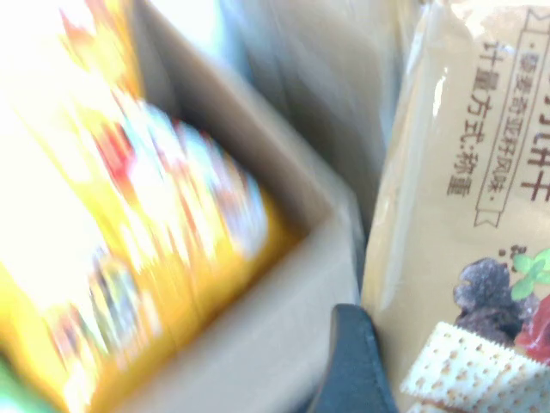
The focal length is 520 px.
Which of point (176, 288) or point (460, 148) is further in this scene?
point (176, 288)

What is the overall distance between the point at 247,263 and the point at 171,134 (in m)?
0.076

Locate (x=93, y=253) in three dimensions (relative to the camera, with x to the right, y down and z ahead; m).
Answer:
(-0.078, 0.018, 0.229)

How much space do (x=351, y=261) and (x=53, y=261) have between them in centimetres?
13.4

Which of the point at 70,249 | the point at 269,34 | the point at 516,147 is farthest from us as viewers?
the point at 269,34

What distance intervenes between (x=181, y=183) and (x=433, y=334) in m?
0.177

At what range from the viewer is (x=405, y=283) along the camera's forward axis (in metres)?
0.092

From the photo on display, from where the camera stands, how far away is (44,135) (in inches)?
9.38

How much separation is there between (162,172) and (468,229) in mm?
185

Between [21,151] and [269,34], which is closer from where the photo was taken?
[21,151]

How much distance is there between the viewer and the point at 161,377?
0.768 feet

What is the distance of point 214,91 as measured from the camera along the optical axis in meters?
0.317

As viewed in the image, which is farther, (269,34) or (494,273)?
(269,34)

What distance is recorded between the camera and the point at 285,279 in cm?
24.6

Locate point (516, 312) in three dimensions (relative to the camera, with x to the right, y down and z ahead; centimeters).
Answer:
(4.3, 1.8, 9.2)

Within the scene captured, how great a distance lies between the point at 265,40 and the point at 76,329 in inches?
9.17

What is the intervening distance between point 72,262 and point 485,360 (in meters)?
0.180

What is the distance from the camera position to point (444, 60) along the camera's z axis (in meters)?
0.079

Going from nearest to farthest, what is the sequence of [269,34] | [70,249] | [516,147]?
[516,147]
[70,249]
[269,34]

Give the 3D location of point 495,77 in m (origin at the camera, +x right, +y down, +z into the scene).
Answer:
(0.034, -0.020, 0.079)

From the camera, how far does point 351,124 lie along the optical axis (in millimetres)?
317

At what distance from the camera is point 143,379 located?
0.235m

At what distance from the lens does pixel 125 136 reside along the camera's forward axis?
252mm
